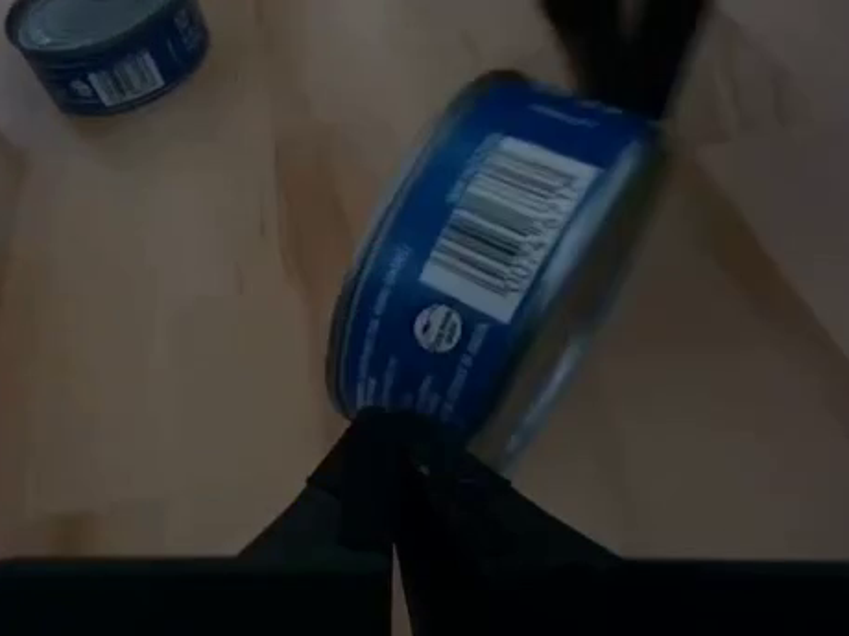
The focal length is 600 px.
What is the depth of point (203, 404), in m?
0.182
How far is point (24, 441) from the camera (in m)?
0.185
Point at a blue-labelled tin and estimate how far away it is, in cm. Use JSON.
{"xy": [113, 52], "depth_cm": 25.0}
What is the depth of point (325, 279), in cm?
19.9
